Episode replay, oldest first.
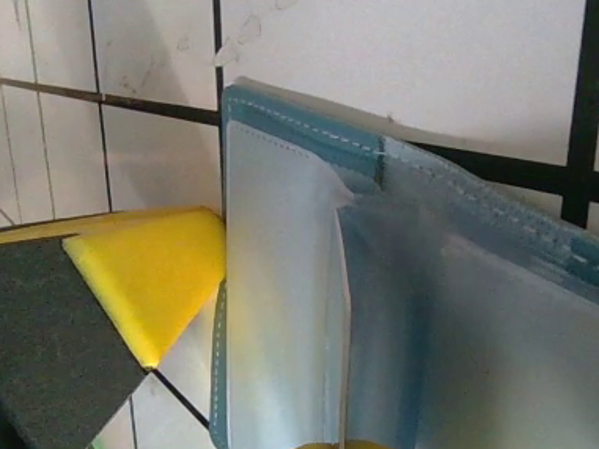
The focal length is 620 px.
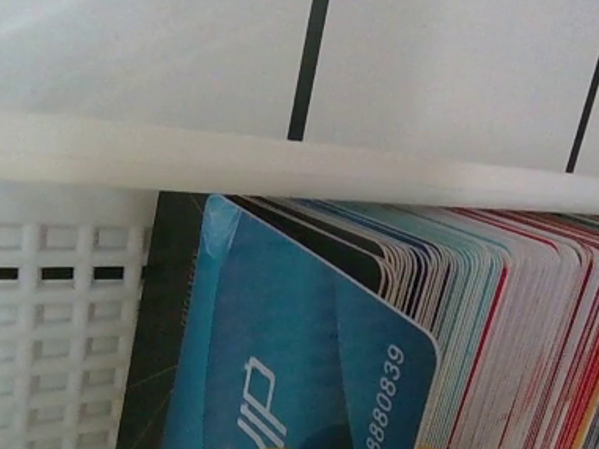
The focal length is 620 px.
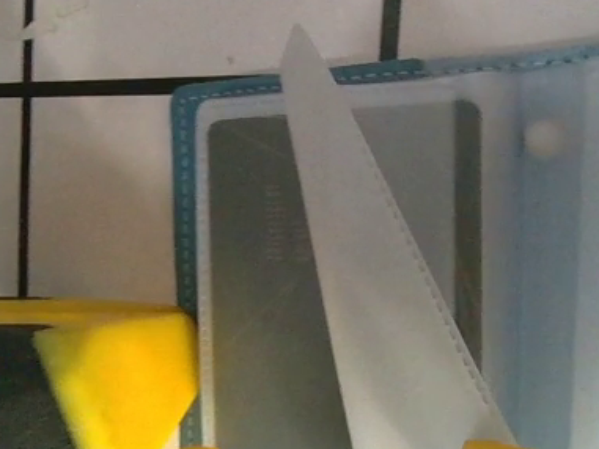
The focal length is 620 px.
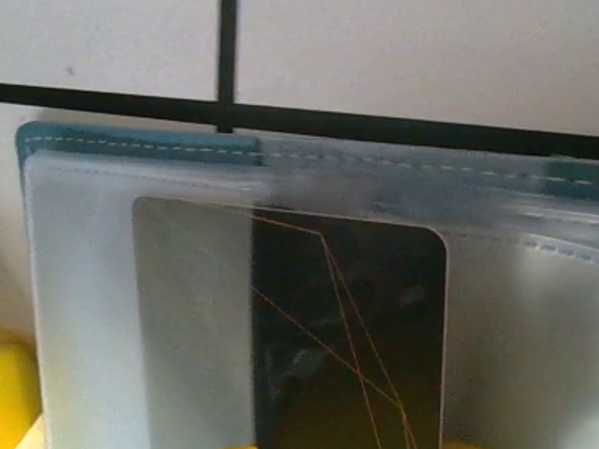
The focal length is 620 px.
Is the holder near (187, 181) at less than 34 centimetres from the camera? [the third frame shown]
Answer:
Yes
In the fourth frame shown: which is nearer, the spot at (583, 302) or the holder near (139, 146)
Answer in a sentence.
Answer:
Comparing the spot at (583, 302) and the holder near (139, 146), the smaller distance from the camera belongs to the spot at (583, 302).
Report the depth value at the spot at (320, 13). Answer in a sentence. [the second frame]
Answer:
As far as I can tell, the spot at (320, 13) is 13.2 centimetres from the camera.
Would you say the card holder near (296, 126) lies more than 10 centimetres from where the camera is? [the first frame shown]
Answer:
Yes
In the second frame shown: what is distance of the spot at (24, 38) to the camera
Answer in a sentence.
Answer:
The spot at (24, 38) is at a depth of 10.6 centimetres.
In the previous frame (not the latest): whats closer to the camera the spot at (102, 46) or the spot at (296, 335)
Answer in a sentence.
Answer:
Of the spot at (102, 46) and the spot at (296, 335), the one in front from the camera's view is the spot at (296, 335).
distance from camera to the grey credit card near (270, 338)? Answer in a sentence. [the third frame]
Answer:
The estimated depth of the grey credit card near (270, 338) from the camera is 12.0 centimetres.
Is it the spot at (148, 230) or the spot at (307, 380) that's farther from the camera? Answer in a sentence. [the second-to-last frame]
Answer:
Comparing how far the spot at (148, 230) and the spot at (307, 380) are from the camera, the farther is the spot at (148, 230).
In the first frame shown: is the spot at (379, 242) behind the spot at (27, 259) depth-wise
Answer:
No
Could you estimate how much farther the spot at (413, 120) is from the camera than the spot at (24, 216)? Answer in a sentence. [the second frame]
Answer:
From the camera, the spot at (413, 120) is more distant than the spot at (24, 216) by 4.0 centimetres.
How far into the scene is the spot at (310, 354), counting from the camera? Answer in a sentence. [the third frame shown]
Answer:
The z-distance from the camera to the spot at (310, 354) is 11.6 centimetres.
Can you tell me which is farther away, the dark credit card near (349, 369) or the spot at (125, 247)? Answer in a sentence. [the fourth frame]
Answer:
From the camera's viewpoint, the farther of the dark credit card near (349, 369) and the spot at (125, 247) is the spot at (125, 247).
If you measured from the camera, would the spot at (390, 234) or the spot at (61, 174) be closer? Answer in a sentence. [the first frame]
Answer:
Comparing the spot at (390, 234) and the spot at (61, 174), the smaller distance from the camera belongs to the spot at (390, 234).
